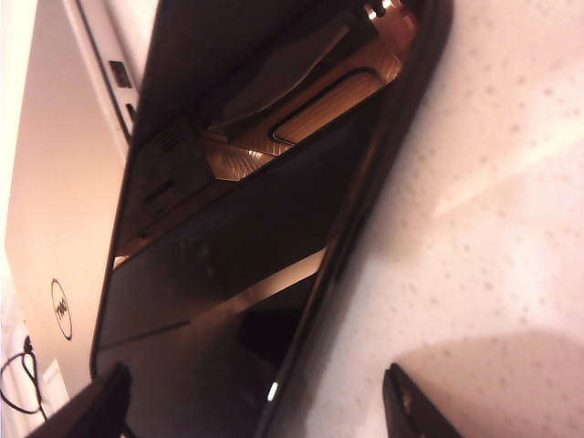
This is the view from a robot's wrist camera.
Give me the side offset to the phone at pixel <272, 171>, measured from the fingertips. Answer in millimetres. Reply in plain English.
My estimate is 2 mm to the right.
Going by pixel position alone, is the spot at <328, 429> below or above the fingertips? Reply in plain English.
The spot at <328, 429> appears below the fingertips in the photo.
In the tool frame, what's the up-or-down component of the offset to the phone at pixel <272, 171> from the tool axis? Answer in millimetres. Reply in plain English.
Moving 39 mm up aligns it.
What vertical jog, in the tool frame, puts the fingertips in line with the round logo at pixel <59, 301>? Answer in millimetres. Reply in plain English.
The gripper should go 86 mm down.
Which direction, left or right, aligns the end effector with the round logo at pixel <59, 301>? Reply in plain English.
Looks like left.
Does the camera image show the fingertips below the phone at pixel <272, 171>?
Yes.
